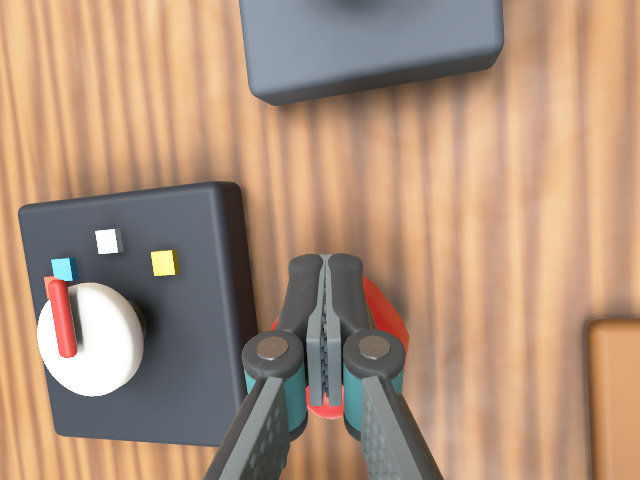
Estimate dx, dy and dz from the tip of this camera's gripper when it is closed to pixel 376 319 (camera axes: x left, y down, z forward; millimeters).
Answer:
(-21, 11, 34)

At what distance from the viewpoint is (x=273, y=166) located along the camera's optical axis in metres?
0.219

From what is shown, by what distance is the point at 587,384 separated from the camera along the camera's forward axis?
192 millimetres

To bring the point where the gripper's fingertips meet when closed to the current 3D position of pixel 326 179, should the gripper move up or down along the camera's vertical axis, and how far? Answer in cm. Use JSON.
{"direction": "up", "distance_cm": 5.3}

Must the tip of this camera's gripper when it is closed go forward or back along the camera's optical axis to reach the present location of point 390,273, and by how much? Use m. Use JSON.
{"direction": "forward", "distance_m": 0.075}

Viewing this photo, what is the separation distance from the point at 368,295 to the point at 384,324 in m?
0.014

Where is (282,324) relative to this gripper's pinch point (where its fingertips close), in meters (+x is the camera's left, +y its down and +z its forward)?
(0.012, 0.001, -0.025)

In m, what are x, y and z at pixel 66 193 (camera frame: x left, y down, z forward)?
(0.159, -0.029, 0.257)

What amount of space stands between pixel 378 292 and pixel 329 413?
5.6cm

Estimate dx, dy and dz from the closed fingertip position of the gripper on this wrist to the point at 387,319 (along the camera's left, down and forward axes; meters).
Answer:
(-0.027, 0.012, 0.039)

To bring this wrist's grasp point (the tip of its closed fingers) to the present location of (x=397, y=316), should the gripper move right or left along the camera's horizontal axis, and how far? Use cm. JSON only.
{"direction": "right", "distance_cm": 3.4}

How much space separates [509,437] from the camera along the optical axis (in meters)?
0.204

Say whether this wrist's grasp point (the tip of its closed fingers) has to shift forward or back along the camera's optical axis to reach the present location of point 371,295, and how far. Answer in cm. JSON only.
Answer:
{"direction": "forward", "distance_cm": 4.2}

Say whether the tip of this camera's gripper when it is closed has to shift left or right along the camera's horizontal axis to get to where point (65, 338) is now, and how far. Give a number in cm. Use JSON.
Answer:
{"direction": "left", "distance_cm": 11.5}

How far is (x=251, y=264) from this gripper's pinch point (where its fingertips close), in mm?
104

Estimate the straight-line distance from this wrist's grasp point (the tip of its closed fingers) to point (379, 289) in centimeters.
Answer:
6.5

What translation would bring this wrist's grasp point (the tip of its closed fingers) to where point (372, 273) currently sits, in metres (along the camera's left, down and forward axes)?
(-0.025, -0.004, 0.078)

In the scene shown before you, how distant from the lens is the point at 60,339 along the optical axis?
0.182 metres

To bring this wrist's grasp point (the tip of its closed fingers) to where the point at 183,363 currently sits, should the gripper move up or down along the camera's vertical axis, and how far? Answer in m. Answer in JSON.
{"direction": "down", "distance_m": 0.042}

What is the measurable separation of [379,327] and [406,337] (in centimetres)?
2.5
